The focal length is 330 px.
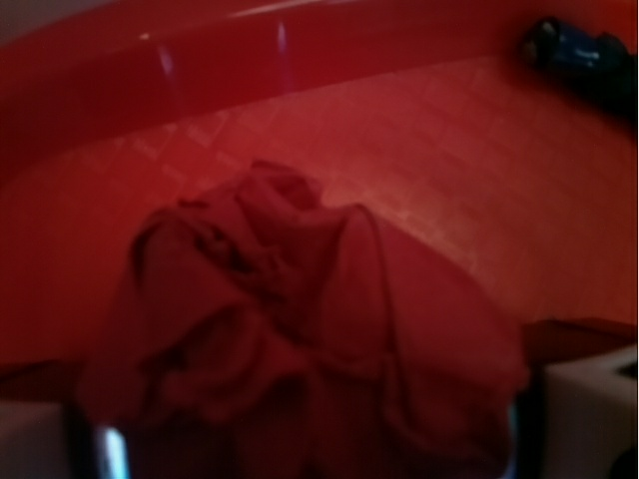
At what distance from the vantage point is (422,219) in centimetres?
8.3

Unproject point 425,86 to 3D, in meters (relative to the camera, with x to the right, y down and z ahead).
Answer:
(0.033, -0.043, 0.087)

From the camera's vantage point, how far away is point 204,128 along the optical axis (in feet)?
0.271

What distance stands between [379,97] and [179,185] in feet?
0.186

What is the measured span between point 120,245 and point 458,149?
0.294ft

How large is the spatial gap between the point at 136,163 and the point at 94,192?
1.3 centimetres

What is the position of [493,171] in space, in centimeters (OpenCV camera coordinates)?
(5.1, -2.0, 8.6)

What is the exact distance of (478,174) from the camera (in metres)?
0.085

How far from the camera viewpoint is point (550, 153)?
8.7 cm

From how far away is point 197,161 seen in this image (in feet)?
0.267

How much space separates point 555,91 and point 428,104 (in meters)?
0.040

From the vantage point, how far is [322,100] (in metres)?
0.085

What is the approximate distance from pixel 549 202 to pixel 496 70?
40 millimetres

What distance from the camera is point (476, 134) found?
8.7 centimetres

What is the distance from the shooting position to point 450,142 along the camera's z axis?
0.086 meters

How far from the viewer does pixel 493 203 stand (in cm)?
8.5

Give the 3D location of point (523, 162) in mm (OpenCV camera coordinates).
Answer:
(60, -22, 86)
